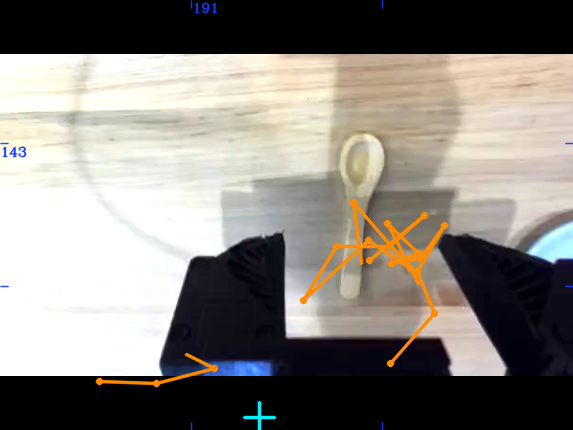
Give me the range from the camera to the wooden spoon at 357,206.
21.3 centimeters
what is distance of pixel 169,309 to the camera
24.8 centimeters
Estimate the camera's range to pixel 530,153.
19.9 centimeters
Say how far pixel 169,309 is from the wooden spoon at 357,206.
15.3 centimeters
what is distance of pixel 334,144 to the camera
20.0 centimeters
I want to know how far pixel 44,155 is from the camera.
20.8 centimeters
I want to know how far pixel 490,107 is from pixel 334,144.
8.8 centimeters
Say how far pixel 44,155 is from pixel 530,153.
28.8 centimeters
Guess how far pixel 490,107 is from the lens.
19.1 centimeters
